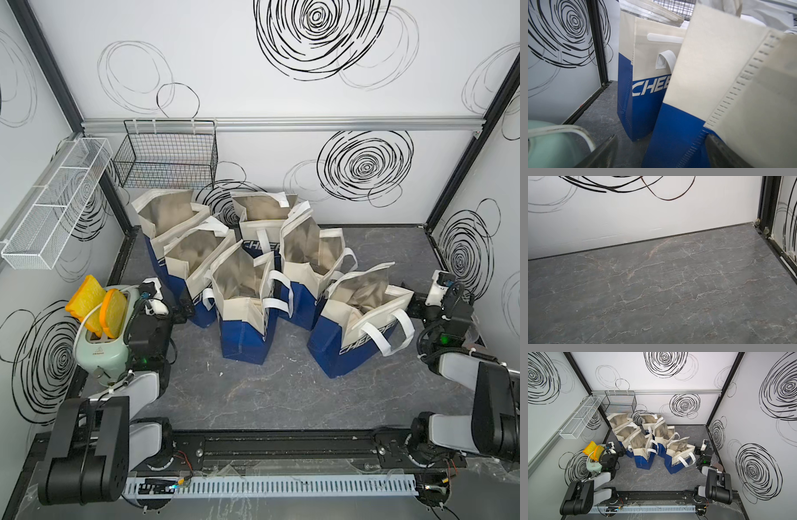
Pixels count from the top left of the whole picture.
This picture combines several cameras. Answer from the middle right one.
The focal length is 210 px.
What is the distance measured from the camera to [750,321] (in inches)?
10.30

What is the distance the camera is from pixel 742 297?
0.977ft

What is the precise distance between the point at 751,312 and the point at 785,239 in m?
0.241

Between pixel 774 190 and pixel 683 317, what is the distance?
333 mm

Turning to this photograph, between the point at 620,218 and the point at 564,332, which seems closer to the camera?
the point at 564,332

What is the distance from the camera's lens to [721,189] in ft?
1.503

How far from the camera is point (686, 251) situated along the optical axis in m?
0.416

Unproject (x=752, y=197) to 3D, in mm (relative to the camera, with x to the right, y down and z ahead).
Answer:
(211, -136, 463)

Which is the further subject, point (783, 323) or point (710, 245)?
point (710, 245)

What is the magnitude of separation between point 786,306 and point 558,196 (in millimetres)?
478

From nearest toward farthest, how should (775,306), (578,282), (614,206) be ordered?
1. (775,306)
2. (578,282)
3. (614,206)

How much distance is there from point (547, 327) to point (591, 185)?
0.901 feet

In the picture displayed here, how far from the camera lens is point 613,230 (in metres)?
0.512

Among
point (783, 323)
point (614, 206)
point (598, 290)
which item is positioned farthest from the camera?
point (614, 206)

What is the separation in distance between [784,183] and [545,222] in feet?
1.721

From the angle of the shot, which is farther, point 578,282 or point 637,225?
point 637,225

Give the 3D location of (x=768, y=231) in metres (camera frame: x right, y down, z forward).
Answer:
(0.261, -0.065, 0.474)

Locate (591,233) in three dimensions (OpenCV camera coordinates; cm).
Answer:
(-16.2, -5.7, 51.5)

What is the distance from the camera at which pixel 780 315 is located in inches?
10.20

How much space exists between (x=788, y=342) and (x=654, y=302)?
19.5cm

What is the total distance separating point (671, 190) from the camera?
1.521 feet

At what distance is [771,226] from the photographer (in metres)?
0.468

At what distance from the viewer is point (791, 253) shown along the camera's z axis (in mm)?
405
